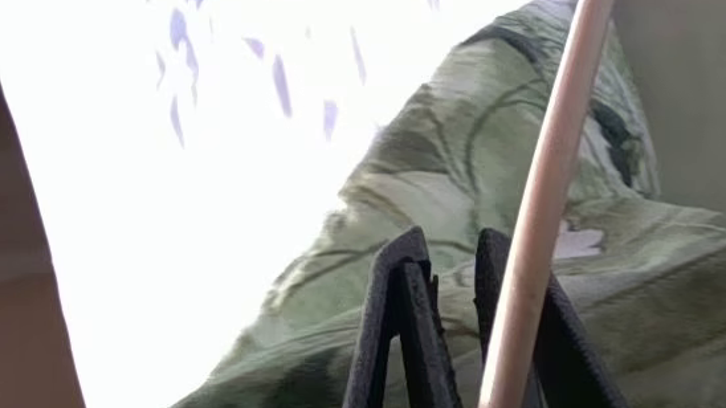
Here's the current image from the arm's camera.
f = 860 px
quick q: the surface at (11, 318) under 900 millimetres from the cam?
no

Give me the difference in range between the surface at (98, 61) and the surface at (261, 27), the first being farther.
approx. 138 millimetres

Is the surface at (9, 7) or the surface at (331, 5) the nearer one?
the surface at (331, 5)

Depth of the surface at (174, 376) from the viewer?
approx. 674 millimetres

Along the viewing direction, how far away is the surface at (85, 228)?
approx. 726 millimetres

How distant is the surface at (85, 228) from the surface at (9, 7)?
approx. 199 millimetres

